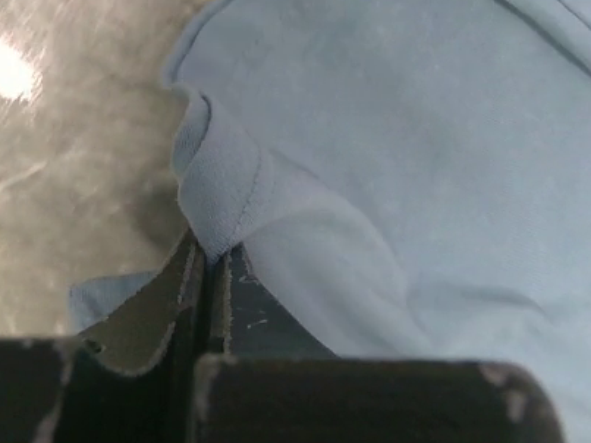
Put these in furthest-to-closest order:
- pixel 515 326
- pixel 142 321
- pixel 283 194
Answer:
pixel 515 326 → pixel 283 194 → pixel 142 321

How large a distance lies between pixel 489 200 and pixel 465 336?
0.208ft

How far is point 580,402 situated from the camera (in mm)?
303

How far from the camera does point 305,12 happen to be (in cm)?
18.0

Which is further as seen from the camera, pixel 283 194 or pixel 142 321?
pixel 283 194

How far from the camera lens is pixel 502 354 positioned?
27.2 cm

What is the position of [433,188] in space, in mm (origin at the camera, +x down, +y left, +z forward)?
(-13, -52, 223)

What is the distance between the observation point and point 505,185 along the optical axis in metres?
0.23

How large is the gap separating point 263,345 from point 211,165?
0.09 meters

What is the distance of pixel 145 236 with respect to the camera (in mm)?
202

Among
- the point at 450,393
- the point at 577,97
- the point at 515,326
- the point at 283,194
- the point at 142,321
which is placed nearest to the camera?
the point at 450,393

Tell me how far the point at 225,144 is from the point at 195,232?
3.6 cm

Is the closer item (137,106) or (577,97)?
(137,106)

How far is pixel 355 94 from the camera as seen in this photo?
197mm

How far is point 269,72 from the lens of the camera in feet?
0.61

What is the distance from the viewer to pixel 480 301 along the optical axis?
0.26 m

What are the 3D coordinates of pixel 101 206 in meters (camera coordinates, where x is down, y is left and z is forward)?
(-0.005, 0.066, 0.192)

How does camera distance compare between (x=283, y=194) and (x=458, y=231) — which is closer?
(x=283, y=194)

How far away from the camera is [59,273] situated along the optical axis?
0.20 metres

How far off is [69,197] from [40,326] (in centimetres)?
5.4

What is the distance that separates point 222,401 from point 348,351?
21.6cm

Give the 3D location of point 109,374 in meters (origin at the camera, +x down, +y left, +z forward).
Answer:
(0.011, 0.014, 0.042)

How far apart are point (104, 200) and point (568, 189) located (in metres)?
0.18
